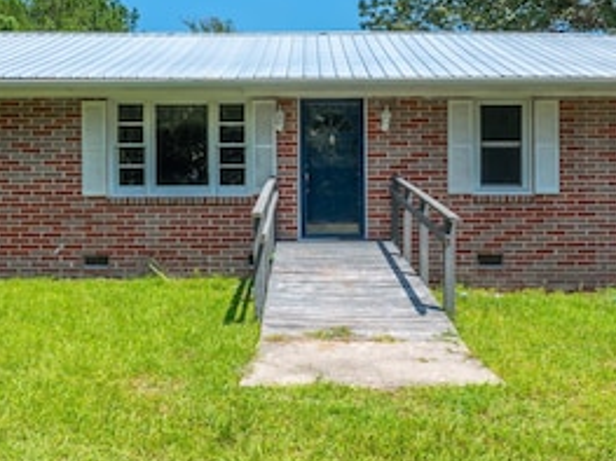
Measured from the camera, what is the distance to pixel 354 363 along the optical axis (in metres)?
5.44

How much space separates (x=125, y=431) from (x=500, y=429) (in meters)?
2.13

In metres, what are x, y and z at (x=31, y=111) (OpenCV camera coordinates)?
(-3.64, -1.60, 9.54)

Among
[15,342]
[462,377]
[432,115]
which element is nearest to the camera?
[462,377]

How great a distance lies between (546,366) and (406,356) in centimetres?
106

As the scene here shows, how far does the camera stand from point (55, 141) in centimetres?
956

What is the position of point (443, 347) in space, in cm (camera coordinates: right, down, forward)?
(110, 93, 587)

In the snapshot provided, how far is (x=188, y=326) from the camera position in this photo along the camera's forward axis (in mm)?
6576

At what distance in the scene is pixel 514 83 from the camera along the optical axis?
8.90m

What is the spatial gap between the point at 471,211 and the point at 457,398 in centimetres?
513

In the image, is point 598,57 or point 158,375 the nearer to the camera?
point 158,375

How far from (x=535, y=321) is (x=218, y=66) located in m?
5.37

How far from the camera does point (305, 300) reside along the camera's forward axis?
7.14 meters

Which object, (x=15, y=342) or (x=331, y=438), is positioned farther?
(x=15, y=342)

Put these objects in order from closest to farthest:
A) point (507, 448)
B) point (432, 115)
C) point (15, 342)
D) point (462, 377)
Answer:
1. point (507, 448)
2. point (462, 377)
3. point (15, 342)
4. point (432, 115)

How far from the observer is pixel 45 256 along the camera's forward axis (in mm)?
9666

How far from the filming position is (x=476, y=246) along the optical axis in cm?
953

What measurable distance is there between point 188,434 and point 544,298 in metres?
5.60

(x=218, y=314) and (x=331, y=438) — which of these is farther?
(x=218, y=314)

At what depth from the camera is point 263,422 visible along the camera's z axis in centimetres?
429

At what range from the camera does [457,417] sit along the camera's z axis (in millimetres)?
4392

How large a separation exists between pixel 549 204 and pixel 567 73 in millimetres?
1719

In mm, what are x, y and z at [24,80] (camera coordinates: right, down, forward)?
(-3450, -1844, 8784)
